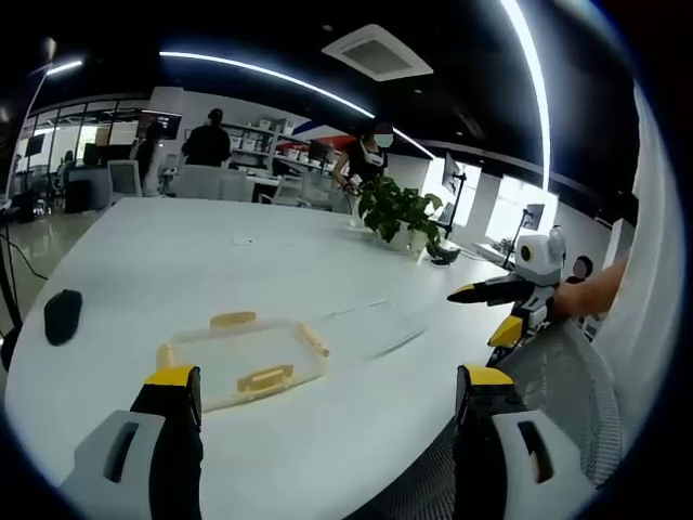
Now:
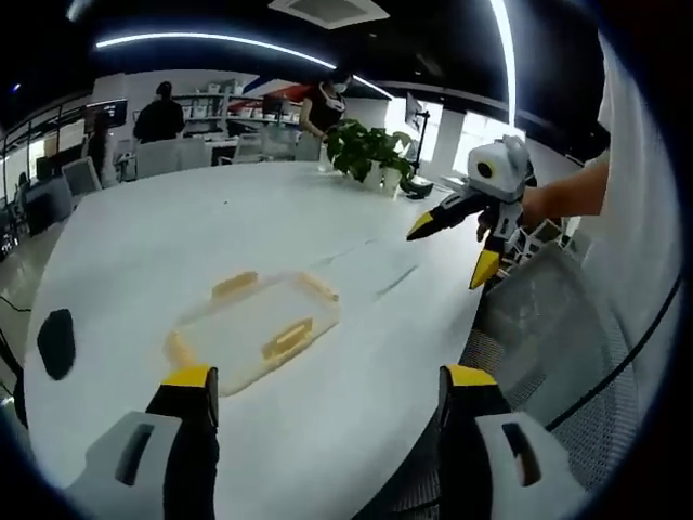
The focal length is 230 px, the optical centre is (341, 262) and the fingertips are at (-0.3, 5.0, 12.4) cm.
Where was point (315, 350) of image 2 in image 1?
[292, 395]
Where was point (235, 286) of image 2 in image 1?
[232, 321]
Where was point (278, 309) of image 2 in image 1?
[267, 351]
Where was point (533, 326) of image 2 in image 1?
[536, 403]
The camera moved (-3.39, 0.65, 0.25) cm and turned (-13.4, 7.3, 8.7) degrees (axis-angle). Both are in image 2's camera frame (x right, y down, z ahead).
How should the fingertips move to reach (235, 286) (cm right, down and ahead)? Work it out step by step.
Same point in image 1: (232, 321)
Lens distortion: small
With the camera's turn undone = (232, 321) rotated by (13.4, -7.3, -8.7) degrees = (206, 286)
Shift in x = 206 - 235 = -29 px
Pixels from centre = 206 - 341 = -135 px
Depth = (focal length * move right - pixels from centre * move ahead) / shift = (230 * (-3.39) - (-135) * 0.25) / (-29) = (-779.7 - (-33.75)) / (-29) = -745.95 / (-29) = 25.7 cm
Right of the camera ≈ -12.8 cm
Down from the camera ≈ 2.9 cm
From the fingertips = (right, down, depth) - fingertips = (-12.8, 2.9, 25.7) - (-0.3, 5.0, 12.4) = (-12.5, -2.1, 13.3) cm
If I closed now, would that point be between the fingertips? no
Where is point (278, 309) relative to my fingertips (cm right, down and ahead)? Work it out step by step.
Same point in image 1: (267, 351)
Lens distortion: too large to triangulate
Depth ≈ 25.7 cm
Right of the camera ≈ -7.3 cm
Down from the camera ≈ 5.4 cm
From the fingertips = (right, down, depth) - fingertips = (-7.3, 5.4, 25.7) - (-0.3, 5.0, 12.4) = (-7.0, 0.4, 13.3) cm
If I closed now, would that point be between the fingertips? no
